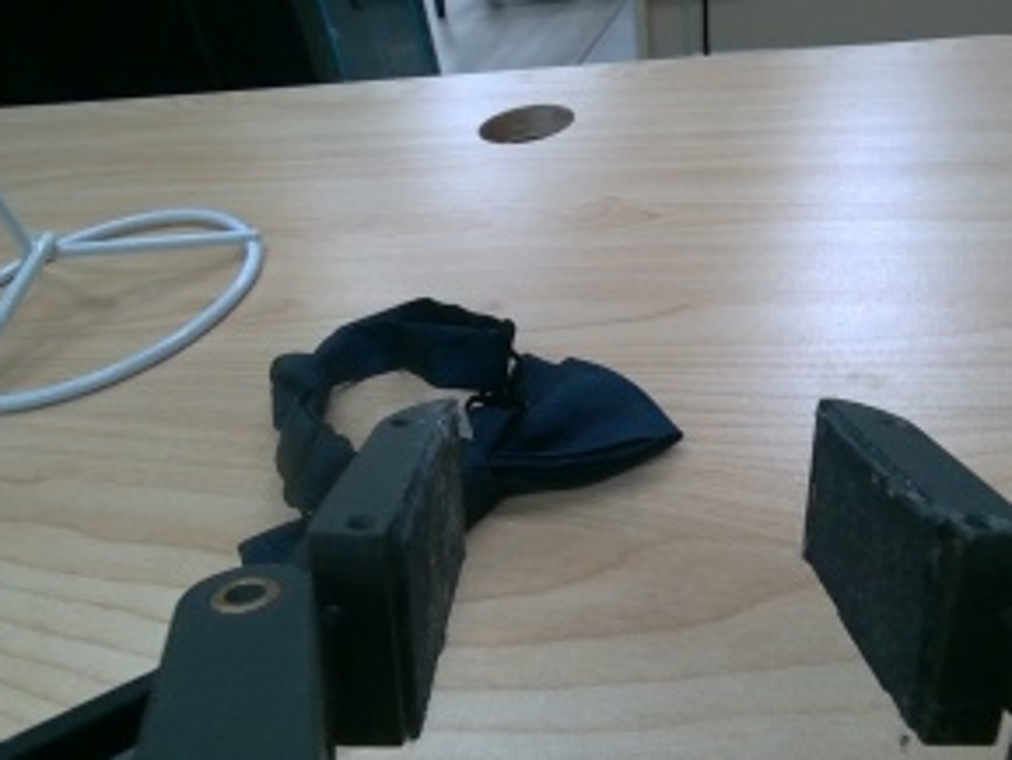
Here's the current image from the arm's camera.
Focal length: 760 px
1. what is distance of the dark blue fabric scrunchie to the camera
19.4 centimeters
